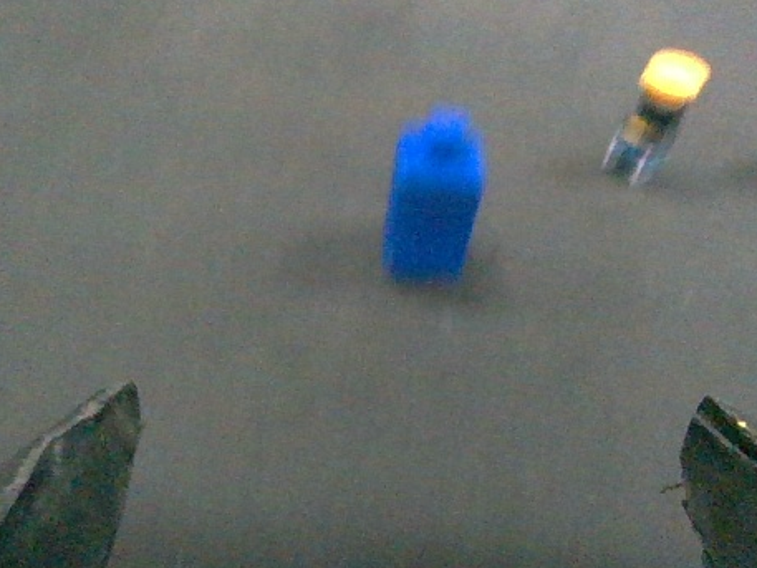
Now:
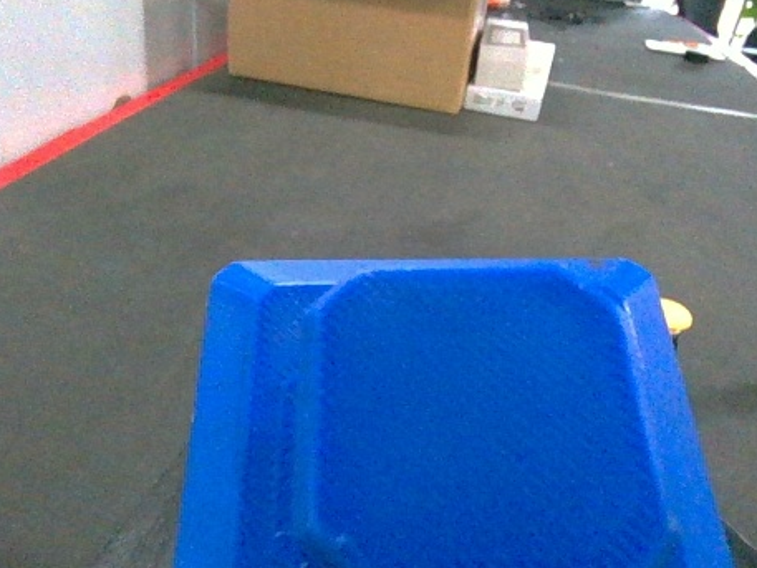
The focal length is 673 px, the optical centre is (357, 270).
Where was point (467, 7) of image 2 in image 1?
out of view
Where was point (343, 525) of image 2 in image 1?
moved
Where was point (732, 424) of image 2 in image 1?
[749, 194]
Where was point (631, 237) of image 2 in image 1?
[596, 13]
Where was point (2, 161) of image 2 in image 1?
out of view
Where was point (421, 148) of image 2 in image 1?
out of view
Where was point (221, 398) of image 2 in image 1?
moved
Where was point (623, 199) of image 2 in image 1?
out of view
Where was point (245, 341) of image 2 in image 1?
moved
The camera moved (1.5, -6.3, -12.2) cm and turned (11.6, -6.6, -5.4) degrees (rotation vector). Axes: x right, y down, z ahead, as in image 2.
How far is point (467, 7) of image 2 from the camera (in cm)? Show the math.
Match in image 1: out of view, so can't triangulate
Depth by eye ≈ 114.8 cm
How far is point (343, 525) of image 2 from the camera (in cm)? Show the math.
Match in image 1: it moved, so can't triangulate
Depth by eye ≈ 6.2 cm
